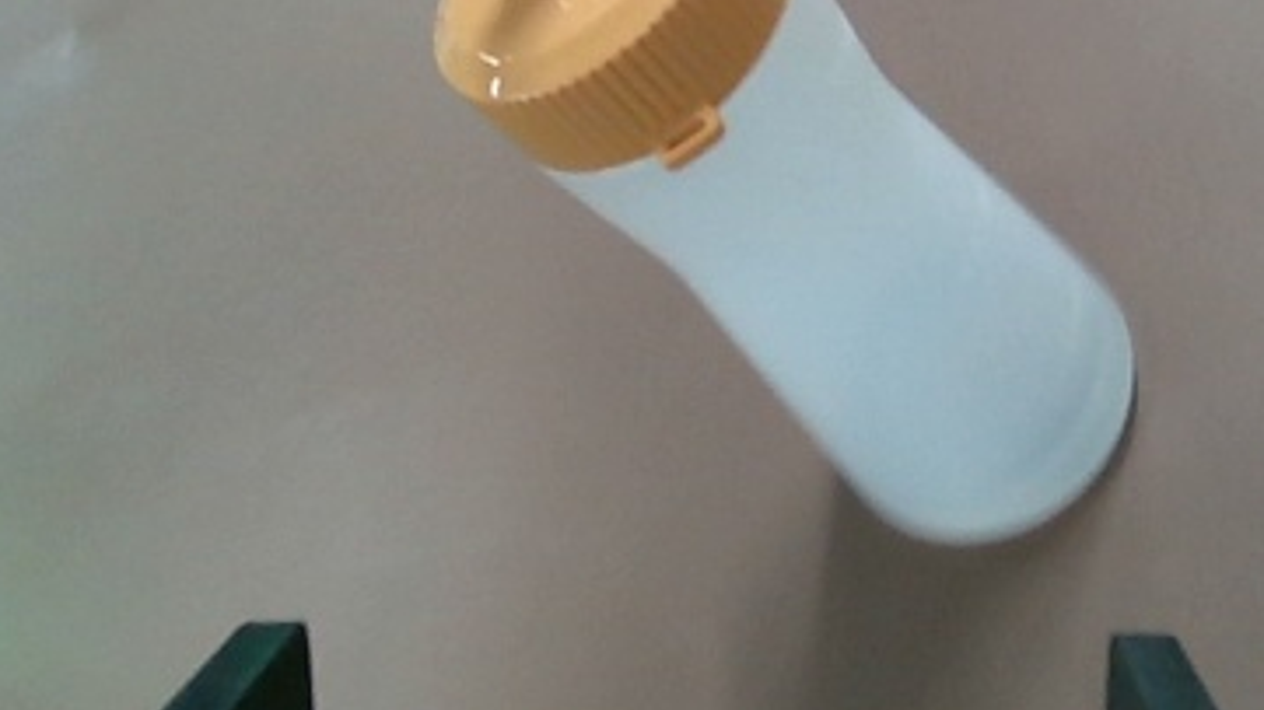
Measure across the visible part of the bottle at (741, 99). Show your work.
True size ≈ 4.7 cm
Opposite edges: (618, 222), (834, 8)
Apparent size = √((834 − 618)² + (222 − 8)²) = 304 px
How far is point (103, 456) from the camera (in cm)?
46.5
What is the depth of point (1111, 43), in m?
0.345
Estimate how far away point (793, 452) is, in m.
0.324
